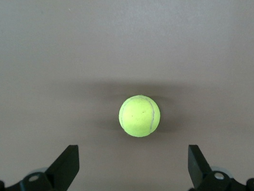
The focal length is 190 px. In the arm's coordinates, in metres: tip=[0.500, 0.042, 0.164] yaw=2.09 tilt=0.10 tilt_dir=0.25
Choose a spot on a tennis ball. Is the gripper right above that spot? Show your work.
Tennis ball: pixel (139, 115)
Going straight down, the gripper lands at: (140, 104)
Gap right in the image ~ -0.002 m
Gap up in the image ~ -0.014 m
Image right, in the arm's axes = (cos(yaw), sin(yaw)) = (cos(2.09), sin(2.09)) = (-0.496, 0.868)
Image up, in the arm's axes = (-sin(yaw), cos(yaw)) = (-0.868, -0.496)
Move = gap right * image right + gap up * image up = -0.002 * (-0.496, 0.868) + (-0.014) * (-0.868, -0.496) = (0.013, 0.005) m
Target = tip + move = (0.500, 0.042) + (0.013, 0.005) = (0.513, 0.047) m
Distance to move = sqrt(0.013**2 + 0.005**2) = 0.014 m
Lined up (within 0.02 m)? 0.014 < 0.02, so yes
